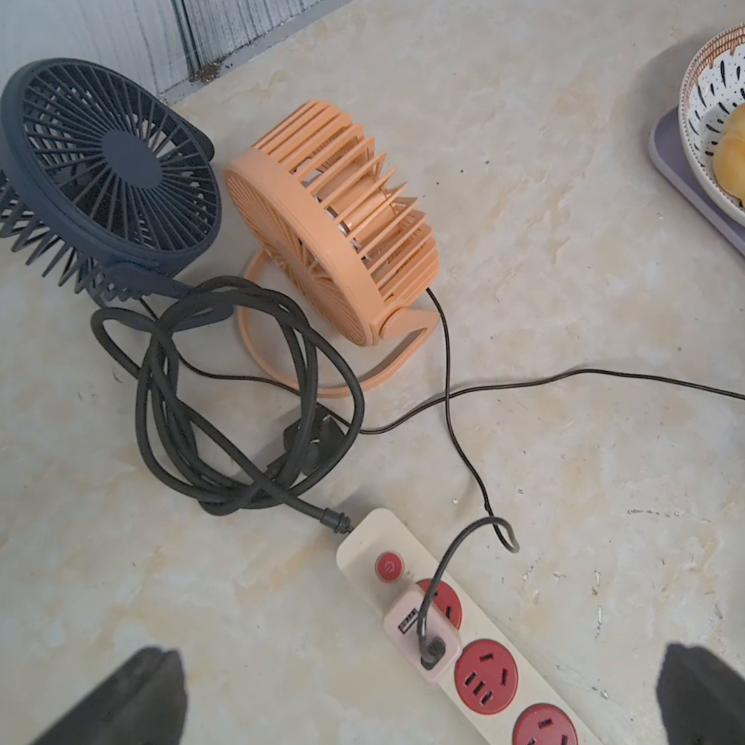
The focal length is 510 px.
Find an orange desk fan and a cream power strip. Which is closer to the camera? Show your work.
Orange desk fan: at (350, 240), depth: about 26.1 cm
Cream power strip: at (503, 695), depth: about 29.1 cm
Depths: 26.1 < 29.1
Closer: orange desk fan
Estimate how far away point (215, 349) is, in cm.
37.5
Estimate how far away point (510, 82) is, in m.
0.451
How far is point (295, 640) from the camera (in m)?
0.324
